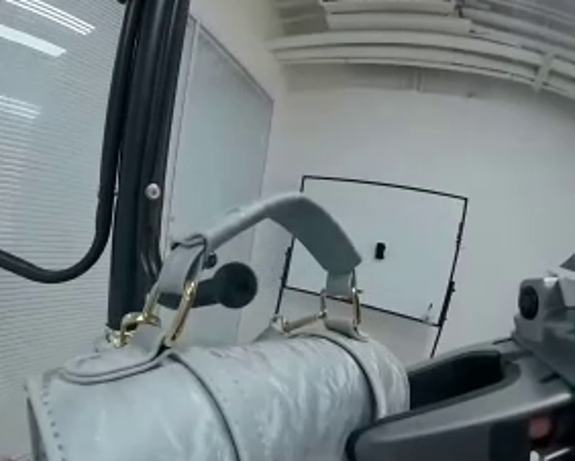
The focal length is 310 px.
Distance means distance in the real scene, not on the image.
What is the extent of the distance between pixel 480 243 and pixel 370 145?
1059 mm

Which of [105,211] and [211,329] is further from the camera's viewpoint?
[211,329]

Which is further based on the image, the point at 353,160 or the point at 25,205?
the point at 353,160

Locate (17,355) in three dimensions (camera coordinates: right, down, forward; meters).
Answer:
(-1.011, 0.406, 0.800)

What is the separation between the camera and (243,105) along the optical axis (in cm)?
226.8

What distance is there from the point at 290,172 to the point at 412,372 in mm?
2580

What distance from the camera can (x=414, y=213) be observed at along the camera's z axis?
2234 millimetres

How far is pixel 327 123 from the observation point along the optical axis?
8.869ft

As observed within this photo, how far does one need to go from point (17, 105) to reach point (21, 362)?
3.200 feet

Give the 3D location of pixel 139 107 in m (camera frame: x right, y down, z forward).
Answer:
(-0.101, -0.097, 0.218)

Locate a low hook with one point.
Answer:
(227, 284)

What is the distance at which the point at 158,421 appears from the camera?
6.6 centimetres

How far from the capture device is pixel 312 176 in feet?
8.31

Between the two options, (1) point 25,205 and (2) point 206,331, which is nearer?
(1) point 25,205

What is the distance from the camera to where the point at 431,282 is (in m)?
2.10

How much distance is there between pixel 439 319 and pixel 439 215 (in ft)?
2.26

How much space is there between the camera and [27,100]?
34.88 inches

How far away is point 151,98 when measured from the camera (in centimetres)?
22.5
